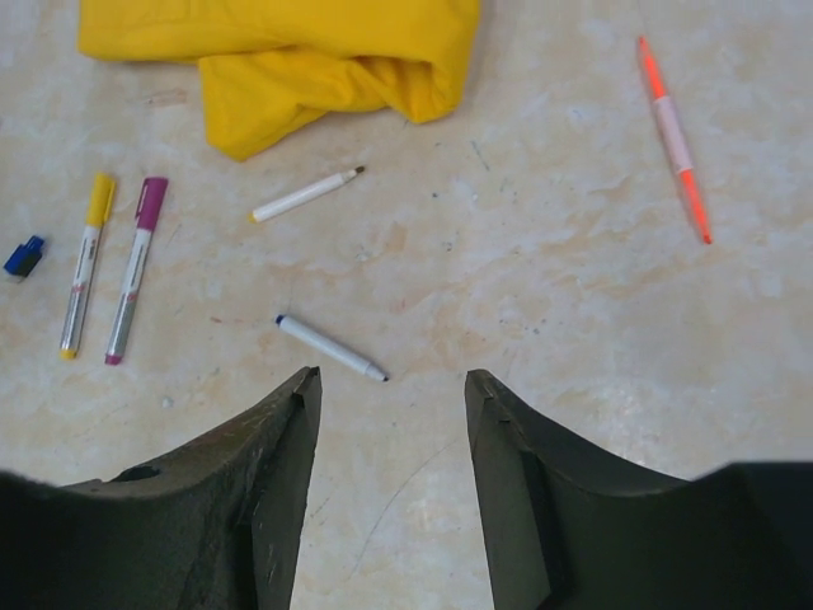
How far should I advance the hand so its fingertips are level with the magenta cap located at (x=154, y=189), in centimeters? Approx. 21.9 centimeters.
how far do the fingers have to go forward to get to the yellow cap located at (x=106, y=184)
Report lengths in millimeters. About 231 millimeters.
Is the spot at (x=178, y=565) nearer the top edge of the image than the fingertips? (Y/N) N.
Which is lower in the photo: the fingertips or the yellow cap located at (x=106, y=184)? In the photo, the fingertips appear lower than the yellow cap located at (x=106, y=184).
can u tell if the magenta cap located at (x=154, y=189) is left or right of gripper Left, judging by the image.
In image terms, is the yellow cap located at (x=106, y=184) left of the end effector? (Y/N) Y
